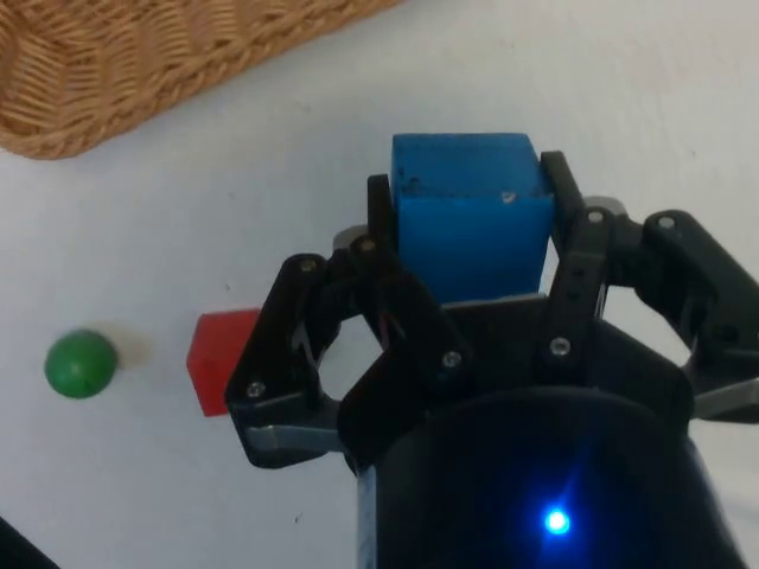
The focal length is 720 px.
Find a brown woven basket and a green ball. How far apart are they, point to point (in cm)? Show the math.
Brown woven basket: pixel (90, 68), depth ≈ 36.6 cm
Green ball: pixel (83, 360), depth ≈ 47.1 cm
Difference in the image plane ≈ 16.3 cm
Depth difference = 47.1 - 36.6 = 10.5 cm
Distance = sqrt(difference in the image plane^2 + depth difference^2) = sqrt(16.3^2 + 10.5^2) = 19.4 cm
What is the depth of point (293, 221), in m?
0.45
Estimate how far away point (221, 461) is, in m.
0.58
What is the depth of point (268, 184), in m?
0.43
